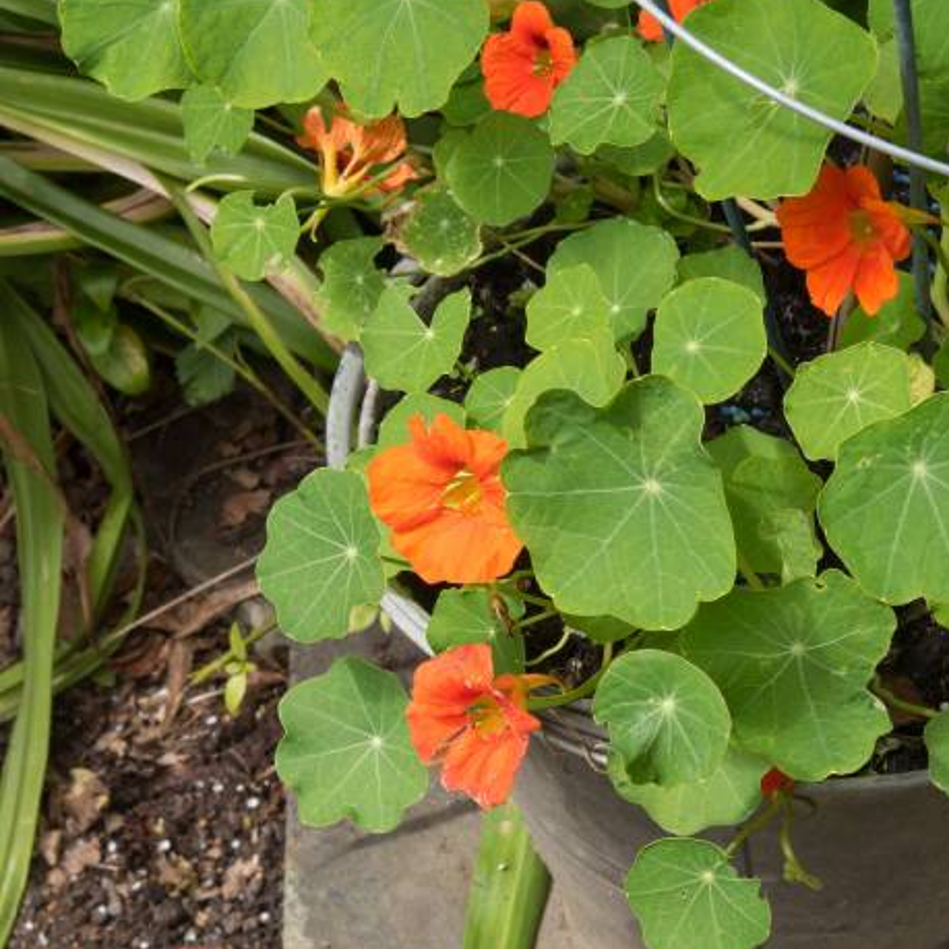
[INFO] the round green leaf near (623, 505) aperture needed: 3.3 inches
